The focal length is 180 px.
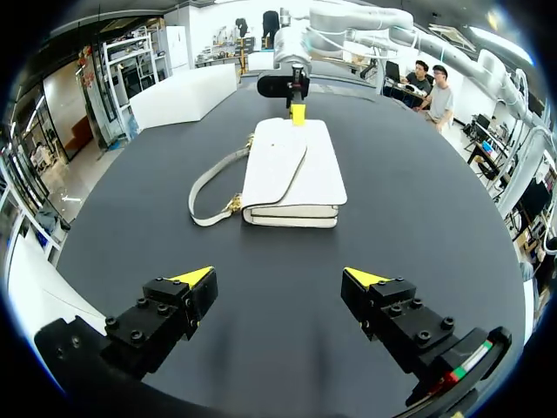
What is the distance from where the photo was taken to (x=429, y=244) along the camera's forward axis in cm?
23.8

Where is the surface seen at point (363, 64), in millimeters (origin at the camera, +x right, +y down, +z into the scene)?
(1914, -3230, 2865)

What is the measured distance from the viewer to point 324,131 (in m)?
0.315

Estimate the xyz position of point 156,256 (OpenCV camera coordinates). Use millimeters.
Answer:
(-185, 74, 229)

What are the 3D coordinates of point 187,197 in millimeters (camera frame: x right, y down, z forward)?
(-164, -19, 306)

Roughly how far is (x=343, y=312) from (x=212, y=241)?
0.199m

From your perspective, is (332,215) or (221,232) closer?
(332,215)

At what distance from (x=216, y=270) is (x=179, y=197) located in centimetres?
16.5

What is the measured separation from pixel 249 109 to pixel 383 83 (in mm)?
1874

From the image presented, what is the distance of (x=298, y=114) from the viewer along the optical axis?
1.046 ft

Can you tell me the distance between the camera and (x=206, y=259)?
0.233 m

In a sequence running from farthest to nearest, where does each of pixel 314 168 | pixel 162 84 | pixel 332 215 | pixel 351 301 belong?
pixel 162 84 > pixel 314 168 > pixel 332 215 > pixel 351 301

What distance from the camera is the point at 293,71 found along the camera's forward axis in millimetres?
297

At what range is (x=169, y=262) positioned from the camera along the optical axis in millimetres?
225

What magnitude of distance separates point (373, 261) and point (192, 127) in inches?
23.23

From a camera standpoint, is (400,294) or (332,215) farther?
(332,215)

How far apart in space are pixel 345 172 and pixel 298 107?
158mm

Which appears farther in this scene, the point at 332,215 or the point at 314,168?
the point at 314,168

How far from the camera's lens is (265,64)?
1.253 m

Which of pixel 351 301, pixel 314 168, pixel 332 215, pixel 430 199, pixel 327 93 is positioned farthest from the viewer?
pixel 327 93

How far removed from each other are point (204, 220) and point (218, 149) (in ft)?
0.698

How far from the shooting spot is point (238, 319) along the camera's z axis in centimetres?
18.3

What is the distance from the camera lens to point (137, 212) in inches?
11.15
